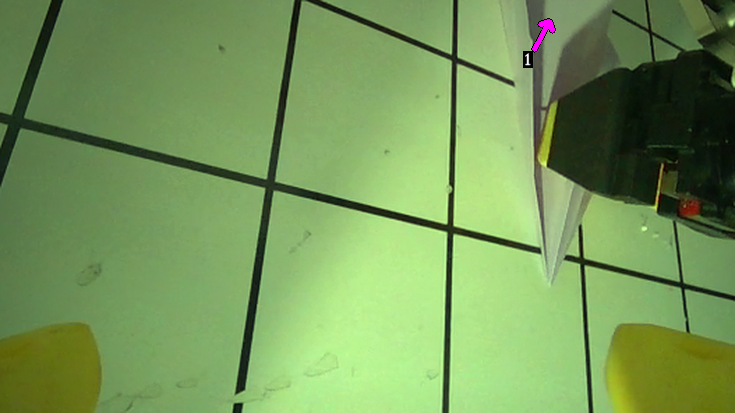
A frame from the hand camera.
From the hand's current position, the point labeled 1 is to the right.
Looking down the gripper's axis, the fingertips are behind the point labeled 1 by 0.304 metres.
